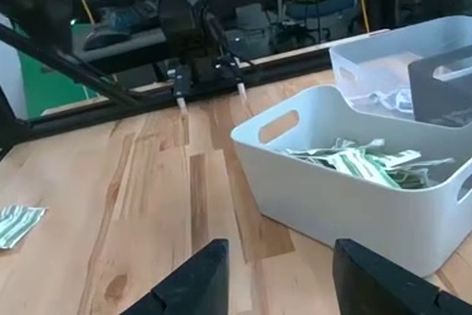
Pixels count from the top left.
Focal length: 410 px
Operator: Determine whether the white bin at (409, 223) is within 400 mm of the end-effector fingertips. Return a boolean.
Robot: True
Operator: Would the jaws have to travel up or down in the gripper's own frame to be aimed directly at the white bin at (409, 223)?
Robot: Down
